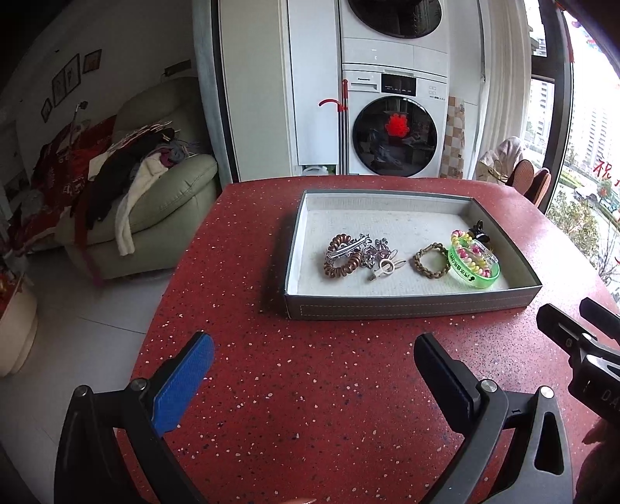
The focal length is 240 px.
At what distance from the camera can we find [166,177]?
775mm

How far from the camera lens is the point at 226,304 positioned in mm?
241

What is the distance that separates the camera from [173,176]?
773mm

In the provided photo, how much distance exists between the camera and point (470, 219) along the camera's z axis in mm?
338

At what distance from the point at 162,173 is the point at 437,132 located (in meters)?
1.413

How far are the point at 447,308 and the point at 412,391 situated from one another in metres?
0.087

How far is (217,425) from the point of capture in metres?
0.146

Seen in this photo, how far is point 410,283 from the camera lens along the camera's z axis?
0.242m

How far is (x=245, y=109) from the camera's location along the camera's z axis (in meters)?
0.834

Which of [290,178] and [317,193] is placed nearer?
[317,193]

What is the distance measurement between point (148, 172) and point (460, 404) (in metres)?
1.143

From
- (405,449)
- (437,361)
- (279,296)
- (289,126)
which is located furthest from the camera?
(289,126)

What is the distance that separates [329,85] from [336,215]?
107.3 cm

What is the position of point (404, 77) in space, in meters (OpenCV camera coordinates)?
(0.476, -0.970, 0.884)

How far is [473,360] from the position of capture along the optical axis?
16.9 centimetres

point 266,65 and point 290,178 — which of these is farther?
point 266,65

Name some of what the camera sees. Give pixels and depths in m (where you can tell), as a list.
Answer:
- shallow grey tray [410,306]: 0.196 m
- red table [310,406]: 0.159 m
- green bangle [474,267]
- braided brown bracelet [430,258]
- white clip [385,267]: 0.255 m
- brown spiral hair tie [341,257]

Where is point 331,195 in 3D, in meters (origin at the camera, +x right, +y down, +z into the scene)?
(0.029, -0.105, 0.352)
